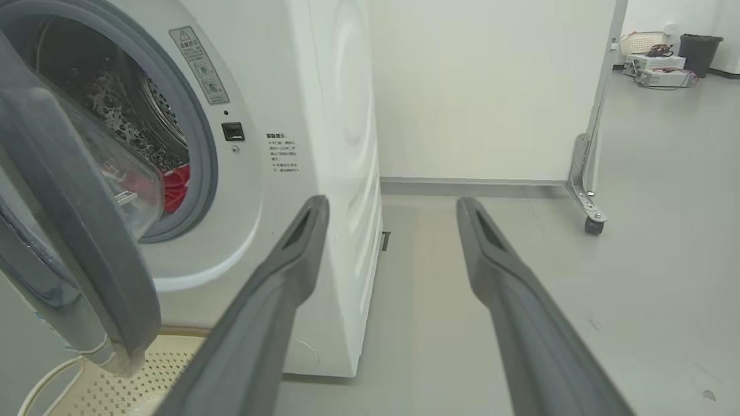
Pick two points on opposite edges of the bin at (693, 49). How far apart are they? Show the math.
Physical size: about 26.5 cm
Edges: (680, 43), (713, 59)
Apparent size = sqrt((713 - 680)^2 + (59 - 43)^2) = 37 px
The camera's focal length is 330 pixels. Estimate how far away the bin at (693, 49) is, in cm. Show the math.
Depth = focal length * physical size / apparent size = 330 * 26.5 / 37 = 236.4 cm
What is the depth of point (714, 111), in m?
1.724
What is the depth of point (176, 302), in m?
0.482
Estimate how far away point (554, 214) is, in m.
0.969
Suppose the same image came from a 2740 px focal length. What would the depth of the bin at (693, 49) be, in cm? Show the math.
Depth = focal length * physical size / apparent size = 2740 * 26.5 / 37 = 1962.4 cm
